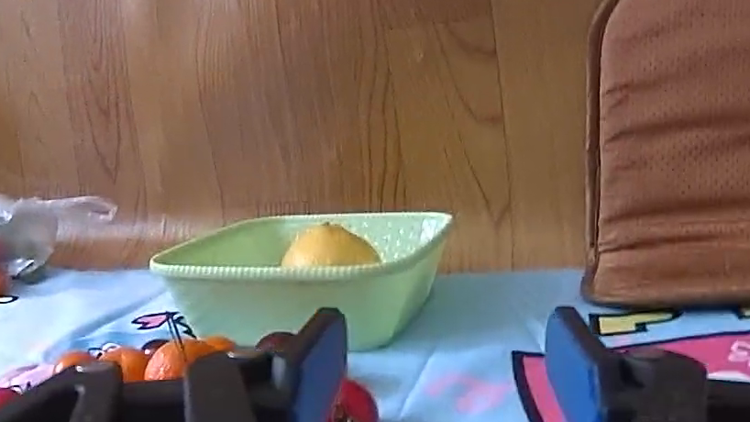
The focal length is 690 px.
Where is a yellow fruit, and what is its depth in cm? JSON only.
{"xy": [324, 245], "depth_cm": 41.2}
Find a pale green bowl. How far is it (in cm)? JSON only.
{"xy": [227, 283], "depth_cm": 37.2}
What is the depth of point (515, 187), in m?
0.566
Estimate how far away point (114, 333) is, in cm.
41.5
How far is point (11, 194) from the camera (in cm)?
67.6
